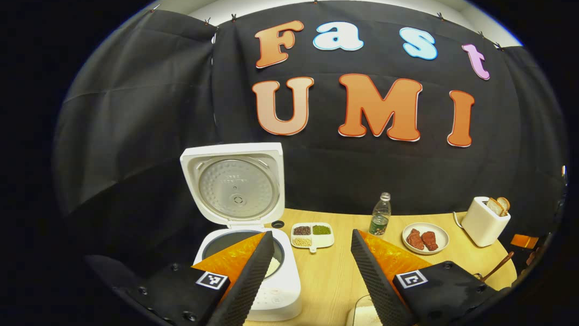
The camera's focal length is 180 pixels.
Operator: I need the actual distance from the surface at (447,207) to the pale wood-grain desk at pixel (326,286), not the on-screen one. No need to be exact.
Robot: 683mm
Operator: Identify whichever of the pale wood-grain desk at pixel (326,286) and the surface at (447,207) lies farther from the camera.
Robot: the surface at (447,207)
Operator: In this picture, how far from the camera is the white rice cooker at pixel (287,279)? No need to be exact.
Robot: 255mm
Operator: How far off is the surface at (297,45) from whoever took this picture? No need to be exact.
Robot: 670mm
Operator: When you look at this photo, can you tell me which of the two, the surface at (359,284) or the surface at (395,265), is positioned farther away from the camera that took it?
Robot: the surface at (359,284)
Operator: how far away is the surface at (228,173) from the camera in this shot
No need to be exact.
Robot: 387mm
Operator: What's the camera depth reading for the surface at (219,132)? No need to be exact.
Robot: 1041mm
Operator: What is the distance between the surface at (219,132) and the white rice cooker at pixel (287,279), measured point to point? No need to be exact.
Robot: 1019mm
